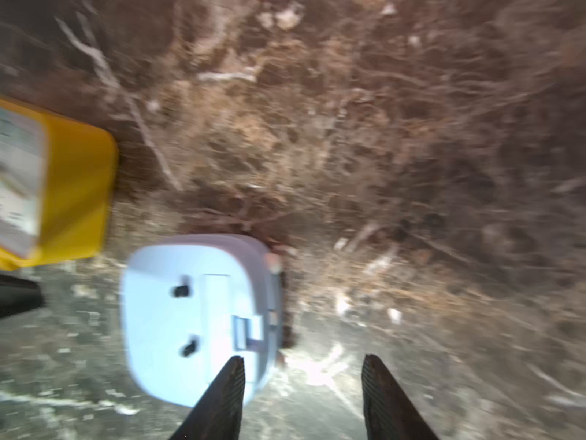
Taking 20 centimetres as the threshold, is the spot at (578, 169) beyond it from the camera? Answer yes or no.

No

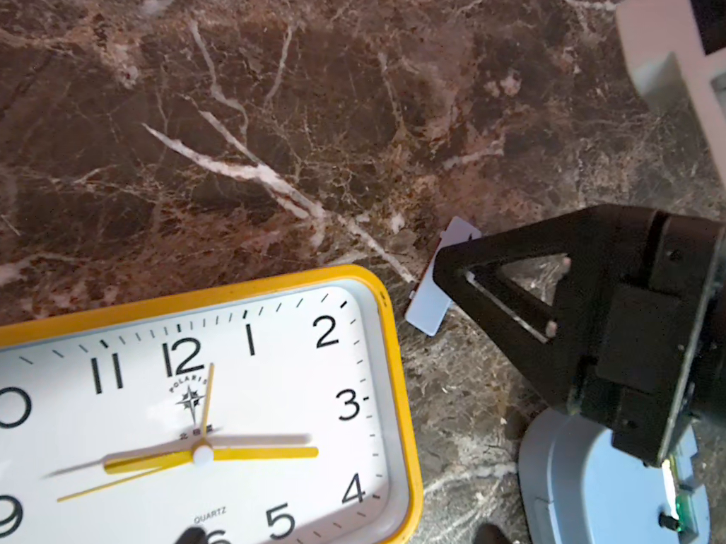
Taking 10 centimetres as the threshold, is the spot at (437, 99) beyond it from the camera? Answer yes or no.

Yes

